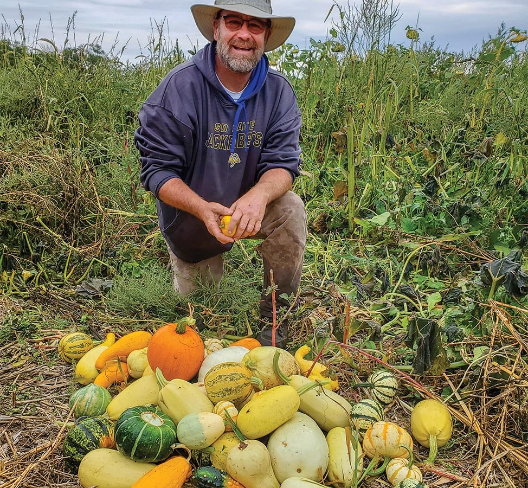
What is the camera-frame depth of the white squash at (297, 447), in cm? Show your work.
Opposite edges: (297, 411), (297, 477)
Physical size across the view ≈ 24.6 cm
Size in the image = 477 - 411 = 66 px
Focal length ≈ 520 px
Depth = focal length · physical size / size in the image = 520 · 24.6 / 66 = 193.8 cm
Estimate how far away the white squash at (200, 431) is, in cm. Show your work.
Opposite edges: (176, 430), (225, 430)
Physical size across the view ≈ 18.5 cm
Size in the image = 225 - 176 = 49 px
Depth = focal length · physical size / size in the image = 520 · 18.5 / 49 = 196.3 cm
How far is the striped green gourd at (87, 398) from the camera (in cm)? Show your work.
Opposite edges: (68, 401), (110, 401)
Physical size across the view ≈ 19.0 cm
Size in the image = 110 - 68 = 42 px
Depth = focal length · physical size / size in the image = 520 · 19.0 / 42 = 235.2 cm
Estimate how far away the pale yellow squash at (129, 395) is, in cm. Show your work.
Opposite edges: (106, 409), (159, 388)
Physical size across the view ≈ 24.7 cm
Size in the image = √((159 - 106)² + (409 - 388)²) = 57 px
Depth = focal length · physical size / size in the image = 520 · 24.7 / 57 = 225.3 cm
